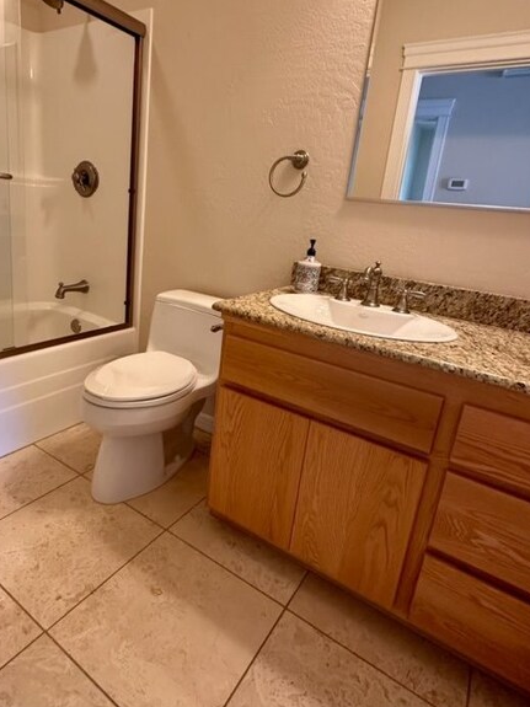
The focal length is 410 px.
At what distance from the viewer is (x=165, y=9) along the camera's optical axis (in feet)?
5.24

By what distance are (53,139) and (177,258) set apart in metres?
0.97

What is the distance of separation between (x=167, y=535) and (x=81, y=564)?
0.90 ft

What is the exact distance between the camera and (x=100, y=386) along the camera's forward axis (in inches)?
52.3

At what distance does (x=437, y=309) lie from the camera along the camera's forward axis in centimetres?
138

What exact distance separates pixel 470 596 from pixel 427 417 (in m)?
0.42

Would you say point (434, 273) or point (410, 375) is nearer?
point (410, 375)

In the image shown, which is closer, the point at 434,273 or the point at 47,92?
the point at 434,273

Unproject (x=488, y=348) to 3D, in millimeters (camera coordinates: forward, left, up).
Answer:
(1080, -537, 21)

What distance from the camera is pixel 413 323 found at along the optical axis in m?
1.26

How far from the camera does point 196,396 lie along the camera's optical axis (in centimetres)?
152

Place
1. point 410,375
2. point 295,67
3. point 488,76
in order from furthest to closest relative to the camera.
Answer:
point 295,67
point 488,76
point 410,375

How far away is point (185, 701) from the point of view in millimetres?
983

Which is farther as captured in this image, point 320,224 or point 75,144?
point 75,144

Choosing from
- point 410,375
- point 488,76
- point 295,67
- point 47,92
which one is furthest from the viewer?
point 47,92

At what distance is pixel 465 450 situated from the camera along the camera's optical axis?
97 centimetres

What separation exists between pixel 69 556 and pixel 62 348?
85 cm

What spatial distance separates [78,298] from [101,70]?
3.63 feet

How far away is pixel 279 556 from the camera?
1412 mm

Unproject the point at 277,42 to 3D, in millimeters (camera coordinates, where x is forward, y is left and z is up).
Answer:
(1423, -40, 1138)

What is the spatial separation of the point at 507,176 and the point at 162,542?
1522mm

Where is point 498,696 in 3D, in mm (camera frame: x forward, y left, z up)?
(1145, -549, -815)

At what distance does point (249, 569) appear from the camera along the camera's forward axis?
1339 mm
